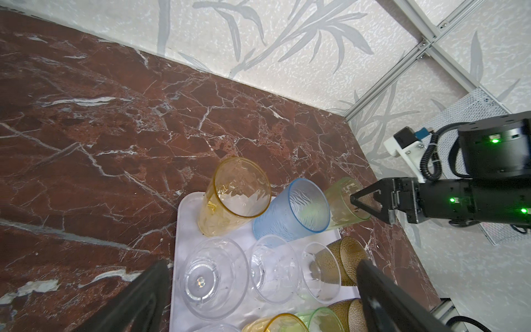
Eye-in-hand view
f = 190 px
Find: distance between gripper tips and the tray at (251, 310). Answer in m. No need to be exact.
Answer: 0.27 metres.
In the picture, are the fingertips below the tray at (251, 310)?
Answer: No.
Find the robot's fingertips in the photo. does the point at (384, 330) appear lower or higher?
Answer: Lower.
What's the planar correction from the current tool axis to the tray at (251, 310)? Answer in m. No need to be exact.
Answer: 0.02 metres left / 0.25 metres down.
